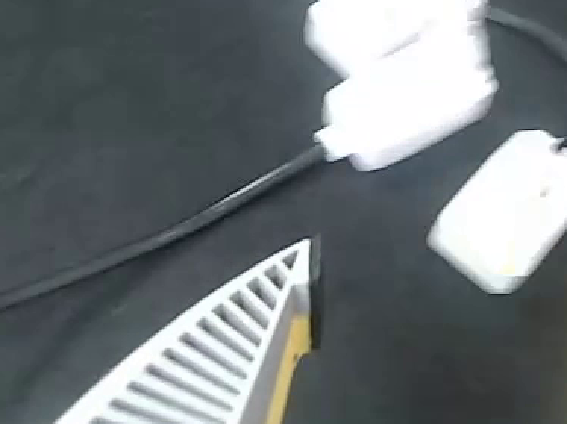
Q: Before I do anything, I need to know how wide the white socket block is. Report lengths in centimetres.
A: 3.2 cm
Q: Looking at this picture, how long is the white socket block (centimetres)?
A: 5.3 cm
